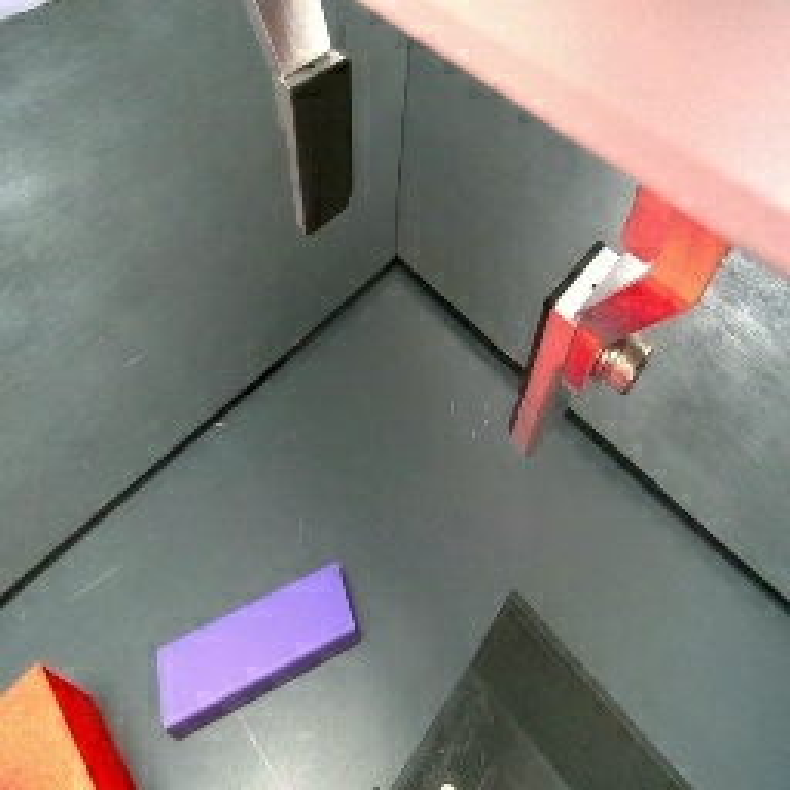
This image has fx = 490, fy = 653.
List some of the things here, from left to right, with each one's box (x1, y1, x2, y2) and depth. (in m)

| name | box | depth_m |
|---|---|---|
| purple rectangular block | [157, 562, 358, 738] | 0.247 |
| black plastic tray | [395, 592, 688, 790] | 0.245 |

